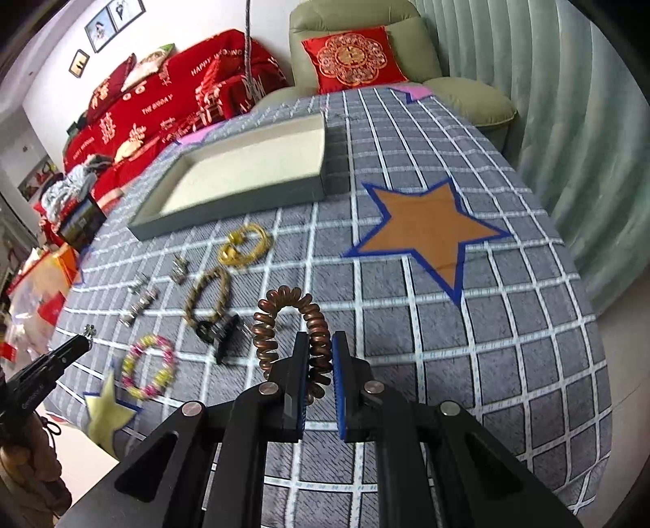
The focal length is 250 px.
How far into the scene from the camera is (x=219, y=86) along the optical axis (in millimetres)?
771

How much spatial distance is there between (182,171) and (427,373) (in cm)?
50.0

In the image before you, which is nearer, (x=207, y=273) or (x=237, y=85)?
(x=207, y=273)

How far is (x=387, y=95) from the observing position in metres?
0.448

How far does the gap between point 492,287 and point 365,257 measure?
0.362 feet

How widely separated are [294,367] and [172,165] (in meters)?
0.463

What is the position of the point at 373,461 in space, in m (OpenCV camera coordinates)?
(0.034, 0.112, 0.120)

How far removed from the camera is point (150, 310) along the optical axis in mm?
227

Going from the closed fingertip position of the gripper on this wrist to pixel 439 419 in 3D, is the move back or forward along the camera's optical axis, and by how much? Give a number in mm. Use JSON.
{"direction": "back", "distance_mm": 72}

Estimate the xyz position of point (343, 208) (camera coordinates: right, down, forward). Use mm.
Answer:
(25, -69, 243)

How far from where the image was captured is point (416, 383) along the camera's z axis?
0.142 metres

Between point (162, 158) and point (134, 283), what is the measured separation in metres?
0.478

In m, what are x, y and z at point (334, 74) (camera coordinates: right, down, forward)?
(0.069, -0.894, 0.827)

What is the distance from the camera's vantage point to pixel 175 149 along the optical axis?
0.552 m

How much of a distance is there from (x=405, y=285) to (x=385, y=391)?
0.401 ft

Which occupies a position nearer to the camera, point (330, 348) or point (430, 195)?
point (330, 348)

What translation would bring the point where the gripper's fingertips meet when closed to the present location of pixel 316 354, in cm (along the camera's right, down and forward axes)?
(-0.2, 0.1, -1.2)

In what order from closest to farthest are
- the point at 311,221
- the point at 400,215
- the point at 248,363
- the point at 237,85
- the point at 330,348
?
the point at 330,348
the point at 248,363
the point at 400,215
the point at 311,221
the point at 237,85

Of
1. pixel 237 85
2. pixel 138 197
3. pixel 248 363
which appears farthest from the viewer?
pixel 237 85

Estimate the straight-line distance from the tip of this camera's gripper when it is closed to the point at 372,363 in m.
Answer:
0.048

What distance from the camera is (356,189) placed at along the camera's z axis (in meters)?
0.257

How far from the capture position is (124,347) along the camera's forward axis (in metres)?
0.207

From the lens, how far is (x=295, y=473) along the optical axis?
12.3cm

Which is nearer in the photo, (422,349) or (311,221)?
(422,349)

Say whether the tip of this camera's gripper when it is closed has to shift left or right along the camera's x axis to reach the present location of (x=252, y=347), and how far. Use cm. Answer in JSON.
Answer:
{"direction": "left", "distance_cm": 5.1}

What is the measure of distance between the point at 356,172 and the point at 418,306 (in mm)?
182

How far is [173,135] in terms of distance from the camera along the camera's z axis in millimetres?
980
